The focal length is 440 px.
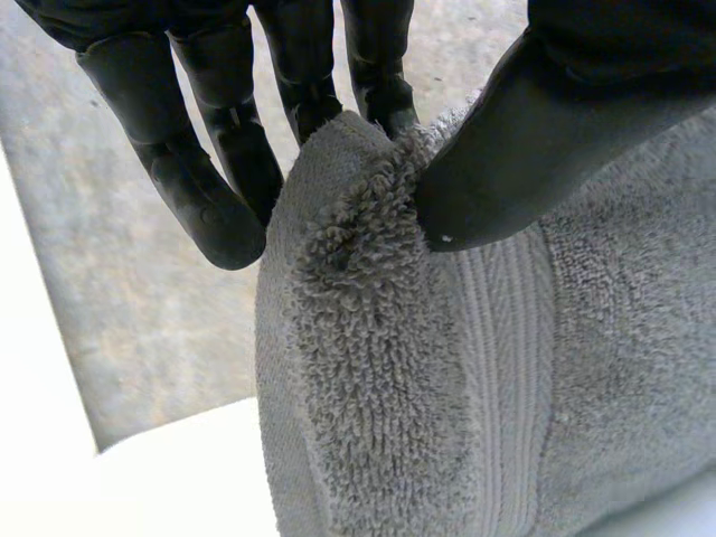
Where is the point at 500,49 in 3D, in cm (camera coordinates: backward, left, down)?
(-75.3, -24.5, -38.5)

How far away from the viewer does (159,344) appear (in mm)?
633

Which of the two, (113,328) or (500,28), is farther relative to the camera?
(500,28)

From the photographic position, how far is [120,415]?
0.623m

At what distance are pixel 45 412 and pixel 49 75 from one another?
0.439 metres

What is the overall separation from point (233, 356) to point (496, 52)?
0.667 m

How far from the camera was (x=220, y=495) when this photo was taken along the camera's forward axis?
441 mm

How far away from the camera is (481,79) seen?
748 mm

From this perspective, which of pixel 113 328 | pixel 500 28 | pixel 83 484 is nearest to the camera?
pixel 83 484

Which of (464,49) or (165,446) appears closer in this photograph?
(165,446)

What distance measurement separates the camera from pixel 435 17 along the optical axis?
28.32 inches

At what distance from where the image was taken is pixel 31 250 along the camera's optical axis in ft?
1.896

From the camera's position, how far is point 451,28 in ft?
2.386

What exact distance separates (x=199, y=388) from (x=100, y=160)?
0.353m

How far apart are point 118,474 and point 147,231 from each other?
1.046ft

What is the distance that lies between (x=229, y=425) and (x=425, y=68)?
2.048 ft

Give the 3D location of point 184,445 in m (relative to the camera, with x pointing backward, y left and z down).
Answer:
(-0.557, 0.223, 0.222)

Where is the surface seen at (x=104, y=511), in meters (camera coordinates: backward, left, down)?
(-0.452, 0.264, 0.249)

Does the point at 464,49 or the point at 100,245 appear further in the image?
the point at 464,49

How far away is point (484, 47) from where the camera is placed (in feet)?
2.445

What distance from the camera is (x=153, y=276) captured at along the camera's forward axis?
0.628 m

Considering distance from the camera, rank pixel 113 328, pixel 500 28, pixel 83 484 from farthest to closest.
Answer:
1. pixel 500 28
2. pixel 113 328
3. pixel 83 484

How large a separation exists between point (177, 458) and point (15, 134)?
473 millimetres
